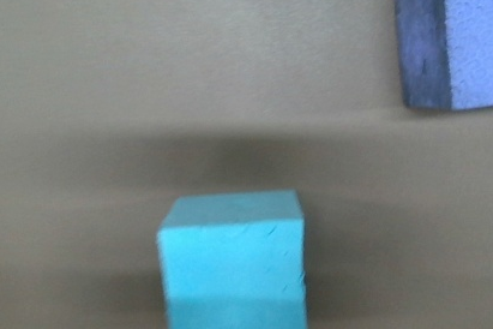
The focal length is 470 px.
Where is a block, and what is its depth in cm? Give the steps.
Position in the image: (235, 273)
Edges: (162, 279), (303, 271)
Apparent span = sqrt((303 - 162)^2 + (279 - 271)^2) = 141 px
Actual span: about 5.9 cm
Distance from the camera = focal length * actual span / apparent span = 470 * 5.9 / 141 = 19.7 cm
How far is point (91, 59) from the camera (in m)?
0.23
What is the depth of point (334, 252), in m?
0.25
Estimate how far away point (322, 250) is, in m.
0.25
